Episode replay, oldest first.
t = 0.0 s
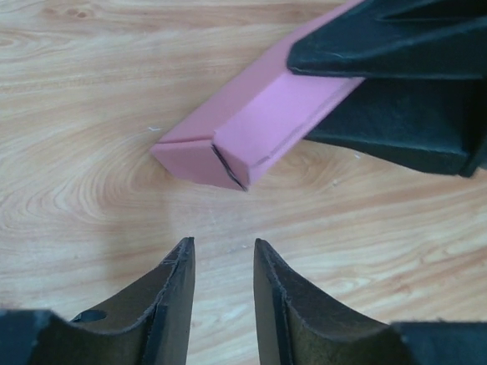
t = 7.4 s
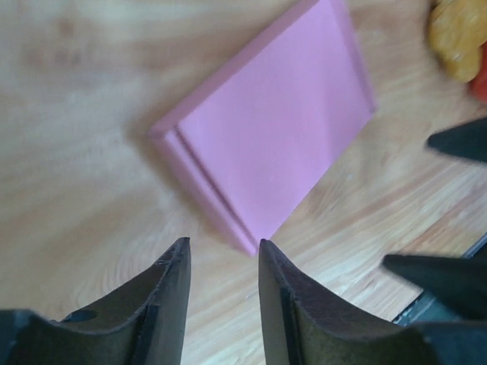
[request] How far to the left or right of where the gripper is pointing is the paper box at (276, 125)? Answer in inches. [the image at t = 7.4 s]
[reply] right: 1.0 inches
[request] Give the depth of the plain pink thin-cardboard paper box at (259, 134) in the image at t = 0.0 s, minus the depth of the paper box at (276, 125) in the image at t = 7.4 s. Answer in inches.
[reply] -1.7 inches
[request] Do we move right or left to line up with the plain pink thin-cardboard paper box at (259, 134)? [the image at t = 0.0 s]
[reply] right
